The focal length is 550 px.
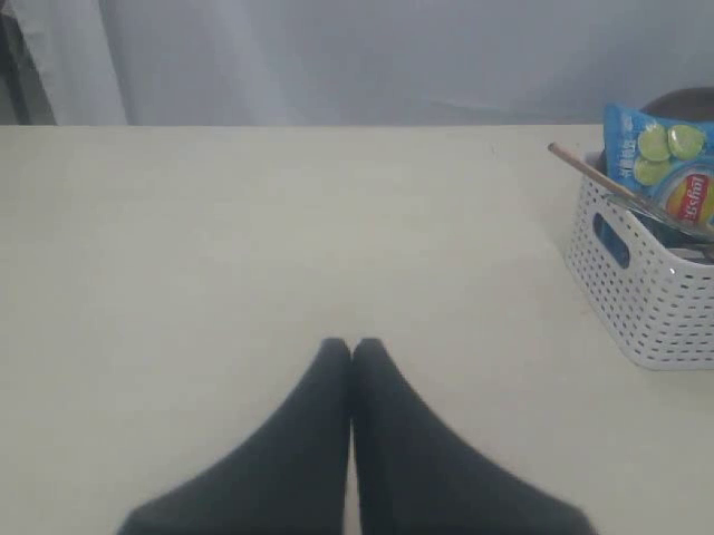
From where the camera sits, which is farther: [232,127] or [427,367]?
[232,127]

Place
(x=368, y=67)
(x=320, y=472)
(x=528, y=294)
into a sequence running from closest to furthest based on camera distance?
(x=320, y=472)
(x=528, y=294)
(x=368, y=67)

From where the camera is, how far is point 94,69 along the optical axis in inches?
29.09

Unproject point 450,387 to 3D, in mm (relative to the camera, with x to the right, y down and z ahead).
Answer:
(59, 90, 344)

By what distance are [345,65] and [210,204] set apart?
0.341m

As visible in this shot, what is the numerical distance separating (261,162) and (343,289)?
0.226 meters

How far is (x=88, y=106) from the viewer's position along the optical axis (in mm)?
779

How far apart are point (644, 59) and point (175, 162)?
0.657 metres

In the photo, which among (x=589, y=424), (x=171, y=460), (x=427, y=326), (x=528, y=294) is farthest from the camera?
(x=528, y=294)

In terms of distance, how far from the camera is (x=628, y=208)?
0.357 metres

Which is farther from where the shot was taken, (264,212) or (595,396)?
(264,212)

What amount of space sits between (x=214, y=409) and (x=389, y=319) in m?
0.135

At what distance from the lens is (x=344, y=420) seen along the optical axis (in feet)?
0.271

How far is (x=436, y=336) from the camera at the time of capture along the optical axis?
0.381m

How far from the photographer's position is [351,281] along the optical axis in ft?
1.402

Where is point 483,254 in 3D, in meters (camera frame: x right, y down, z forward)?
(0.108, 0.010, 0.463)

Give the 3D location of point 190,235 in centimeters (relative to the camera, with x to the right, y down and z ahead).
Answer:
(-14.0, -0.6, 46.9)

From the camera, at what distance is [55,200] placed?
0.506 metres

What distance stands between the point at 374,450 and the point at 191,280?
370mm

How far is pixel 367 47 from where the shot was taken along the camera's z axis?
742 millimetres

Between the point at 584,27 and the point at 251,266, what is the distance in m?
0.594

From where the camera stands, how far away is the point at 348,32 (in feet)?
2.389

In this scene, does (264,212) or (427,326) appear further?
(264,212)
